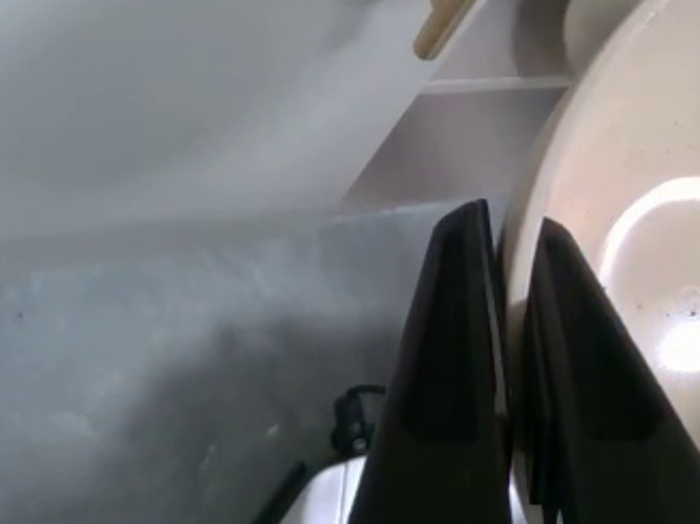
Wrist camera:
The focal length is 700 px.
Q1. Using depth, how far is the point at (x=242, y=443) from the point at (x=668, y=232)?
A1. Close to 27 in.

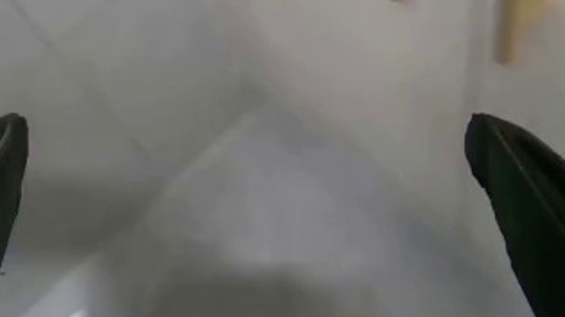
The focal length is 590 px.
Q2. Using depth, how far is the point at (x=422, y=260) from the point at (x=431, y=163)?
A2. Close to 11 in.

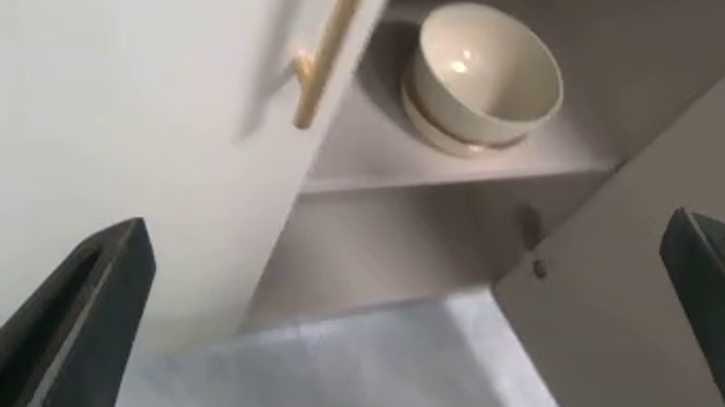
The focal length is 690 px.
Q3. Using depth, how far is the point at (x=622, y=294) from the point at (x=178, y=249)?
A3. Close to 18 in.

